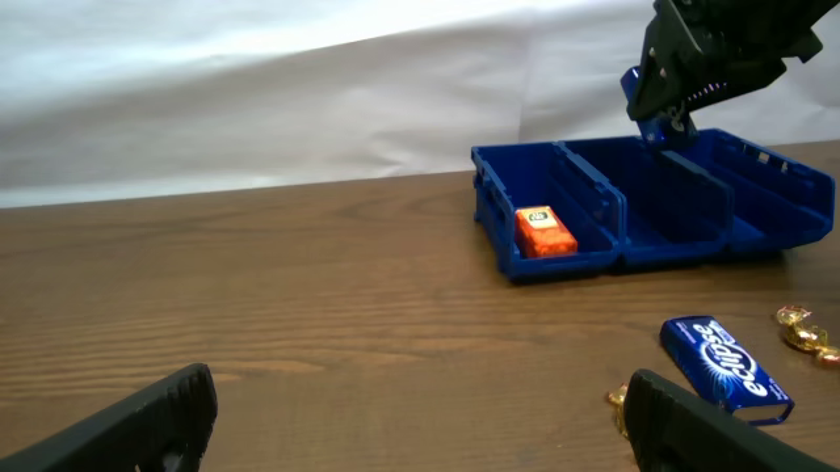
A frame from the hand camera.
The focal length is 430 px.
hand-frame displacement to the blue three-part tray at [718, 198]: right 25.5 cm; down 6.3 cm; forward 29.8 cm
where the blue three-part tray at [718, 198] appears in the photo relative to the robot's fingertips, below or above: above
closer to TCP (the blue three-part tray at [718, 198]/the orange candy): the orange candy
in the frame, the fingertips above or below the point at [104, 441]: above
